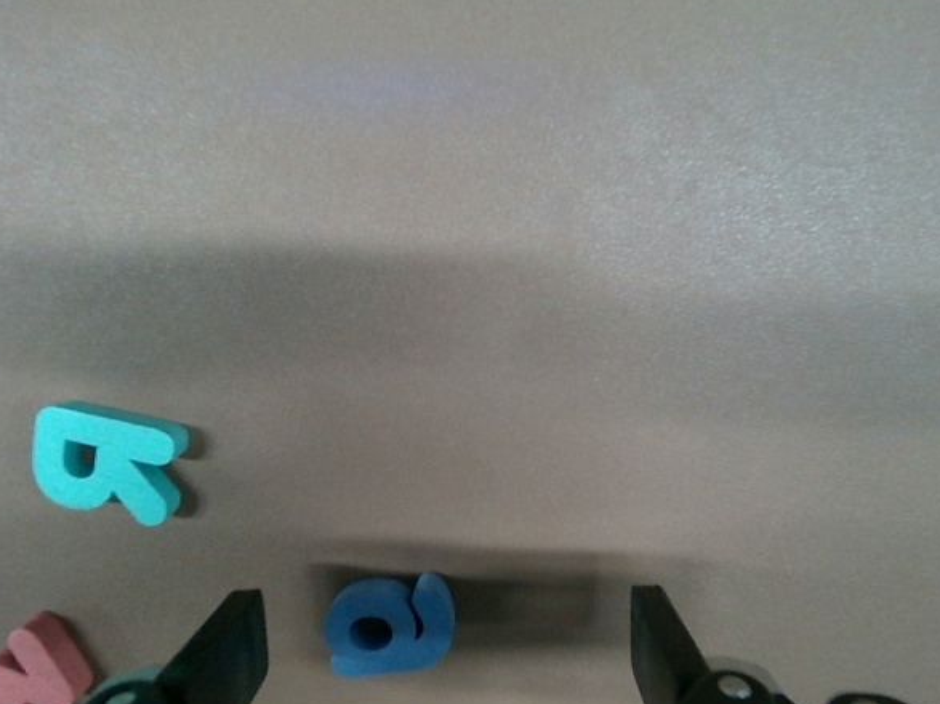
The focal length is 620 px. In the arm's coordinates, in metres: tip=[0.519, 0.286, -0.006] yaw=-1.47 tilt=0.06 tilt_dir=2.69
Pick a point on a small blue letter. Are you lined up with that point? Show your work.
Small blue letter: at (393, 626)
Going straight down, the gripper lands at: (449, 596)
Offset right in the image ≈ -0.013 m
Offset up in the image ≈ -0.004 m
Image right, in the arm's axes = (cos(yaw), sin(yaw)) = (cos(-1.47), sin(-1.47)) = (0.101, -0.995)
Image up, in the arm's axes = (-sin(yaw), cos(yaw)) = (0.995, 0.101)
Move = offset right × image right + offset up × image up = -0.013 × (0.101, -0.995) + (-0.004) × (0.995, 0.101) = (-0.005, 0.013) m
New position = tip + move = (0.519, 0.286) + (-0.005, 0.013) = (0.514, 0.299) m
Distance to move = √((-0.005)² + 0.013²) = 0.014 m
Lined up (within 0.02 m)? 0.014 < 0.02, so yes
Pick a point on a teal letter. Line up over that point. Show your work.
Teal letter: at (111, 461)
Going straight down, the gripper lands at: (449, 596)
Offset right in the image ≈ -0.081 m
Offset up in the image ≈ 0.040 m
Image right, in the arm's axes = (cos(yaw), sin(yaw)) = (cos(-1.47), sin(-1.47)) = (0.101, -0.995)
Image up, in the arm's axes = (-sin(yaw), cos(yaw)) = (0.995, 0.101)
Move = offset right × image right + offset up × image up = -0.081 × (0.101, -0.995) + 0.040 × (0.995, 0.101) = (0.032, 0.085) m
New position = tip + move = (0.519, 0.286) + (0.032, 0.085) = (0.551, 0.371) m
Distance to move = √(0.032² + 0.085²) = 0.091 m
Already lined up (within 0.02 m)? 0.091 ≥ 0.02, so no
